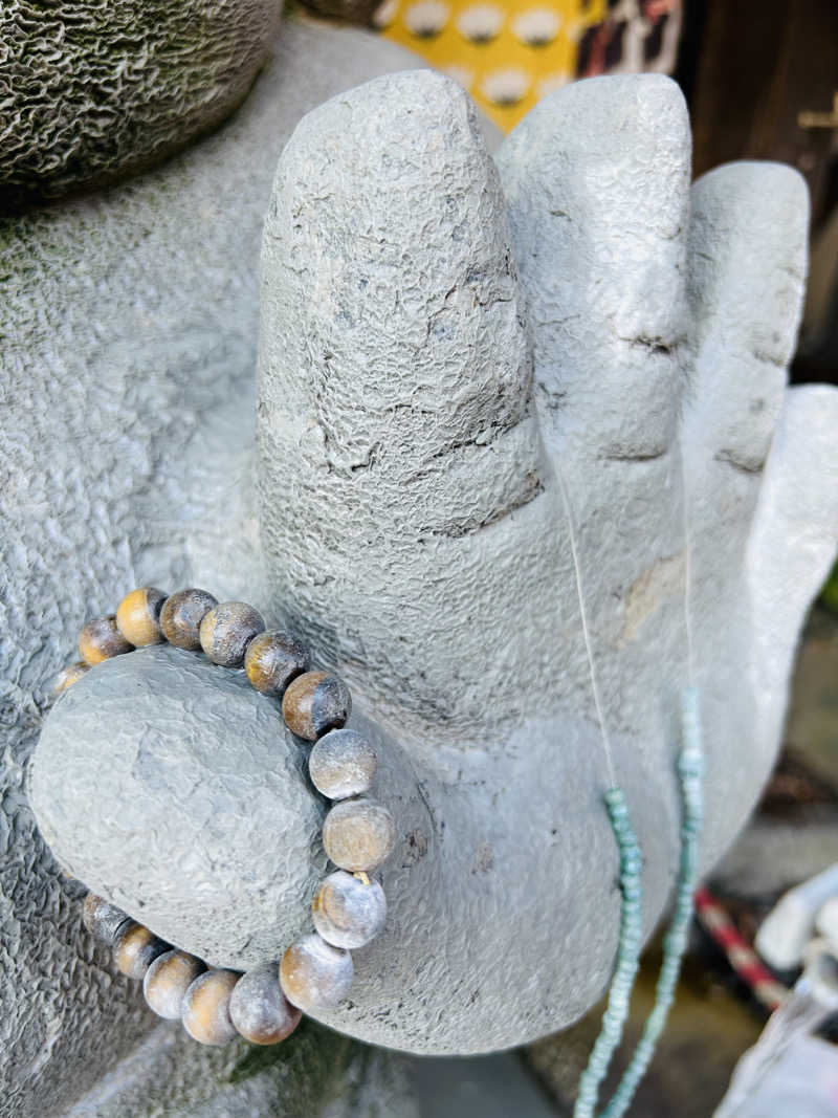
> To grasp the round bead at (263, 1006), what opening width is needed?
1.0 centimeters
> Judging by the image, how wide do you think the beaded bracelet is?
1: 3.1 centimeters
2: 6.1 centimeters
2
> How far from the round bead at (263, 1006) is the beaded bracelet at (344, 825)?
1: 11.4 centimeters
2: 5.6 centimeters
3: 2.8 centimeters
3
